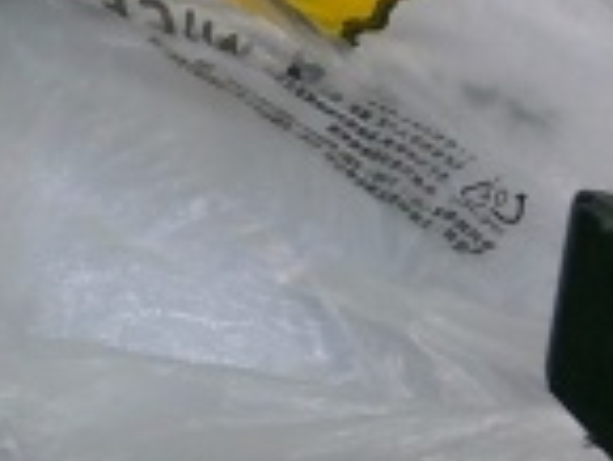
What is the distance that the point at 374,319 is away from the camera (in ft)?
0.670

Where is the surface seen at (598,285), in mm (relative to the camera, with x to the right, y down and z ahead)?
(27, 5, 96)

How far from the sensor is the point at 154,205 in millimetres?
221

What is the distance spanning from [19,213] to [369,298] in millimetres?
85

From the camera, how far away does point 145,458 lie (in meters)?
0.179

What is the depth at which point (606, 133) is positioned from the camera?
0.260m

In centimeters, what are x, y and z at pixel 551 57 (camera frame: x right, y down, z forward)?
(6.9, -5.1, 28.3)

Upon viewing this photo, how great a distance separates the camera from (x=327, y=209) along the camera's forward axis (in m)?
0.225

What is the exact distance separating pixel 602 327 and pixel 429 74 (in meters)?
0.183

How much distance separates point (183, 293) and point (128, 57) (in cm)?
7.5

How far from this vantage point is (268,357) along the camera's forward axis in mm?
198

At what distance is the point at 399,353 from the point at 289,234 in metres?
0.039

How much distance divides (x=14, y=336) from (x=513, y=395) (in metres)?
0.104

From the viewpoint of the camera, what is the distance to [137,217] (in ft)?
0.716

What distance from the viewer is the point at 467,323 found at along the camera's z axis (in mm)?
202

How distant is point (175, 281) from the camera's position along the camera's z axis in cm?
20.8

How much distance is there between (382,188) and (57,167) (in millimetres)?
80

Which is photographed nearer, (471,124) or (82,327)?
(82,327)

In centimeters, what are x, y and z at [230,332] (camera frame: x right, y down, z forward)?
(-1.7, 2.2, 20.2)
